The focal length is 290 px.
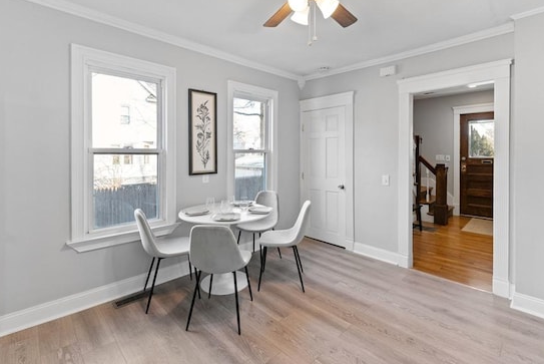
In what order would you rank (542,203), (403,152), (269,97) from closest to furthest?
(542,203), (403,152), (269,97)

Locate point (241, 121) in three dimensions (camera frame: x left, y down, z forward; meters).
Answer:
(0.40, -0.81, 3.88)

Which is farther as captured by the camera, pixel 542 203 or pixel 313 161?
pixel 313 161

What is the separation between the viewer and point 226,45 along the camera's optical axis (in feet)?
10.6

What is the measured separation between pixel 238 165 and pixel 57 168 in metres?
1.95

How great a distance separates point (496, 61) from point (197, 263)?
3247 millimetres

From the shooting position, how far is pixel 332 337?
2.22 m

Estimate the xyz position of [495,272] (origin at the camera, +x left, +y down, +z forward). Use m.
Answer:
(-2.17, 0.87, 2.79)

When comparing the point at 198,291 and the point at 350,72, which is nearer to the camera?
the point at 198,291

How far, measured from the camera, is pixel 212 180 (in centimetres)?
351

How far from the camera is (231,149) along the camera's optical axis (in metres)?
3.66

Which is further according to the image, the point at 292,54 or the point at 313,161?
the point at 313,161

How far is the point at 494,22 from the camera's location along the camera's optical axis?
2.54m

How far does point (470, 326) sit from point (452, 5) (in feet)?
8.52

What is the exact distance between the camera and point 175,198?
3165mm

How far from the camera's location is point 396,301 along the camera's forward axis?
270 cm

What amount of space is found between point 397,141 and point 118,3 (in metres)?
3.13

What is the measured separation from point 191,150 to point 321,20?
1881 millimetres

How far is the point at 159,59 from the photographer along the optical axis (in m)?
2.96

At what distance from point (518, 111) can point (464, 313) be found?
181 cm

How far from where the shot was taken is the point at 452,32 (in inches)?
109

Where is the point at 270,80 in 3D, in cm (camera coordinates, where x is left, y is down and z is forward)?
(1, -144, 406)

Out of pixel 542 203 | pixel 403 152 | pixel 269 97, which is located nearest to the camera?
pixel 542 203
